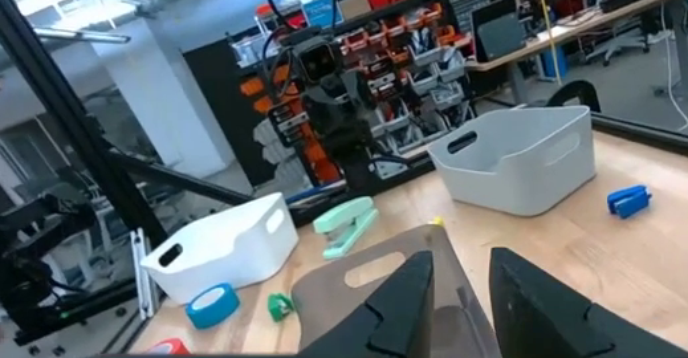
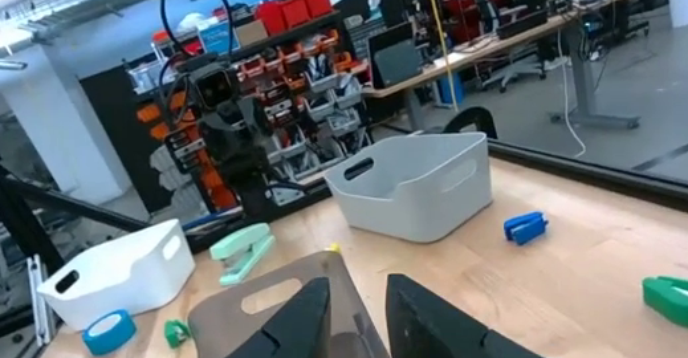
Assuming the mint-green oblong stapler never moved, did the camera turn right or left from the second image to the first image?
left
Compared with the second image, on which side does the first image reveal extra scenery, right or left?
left
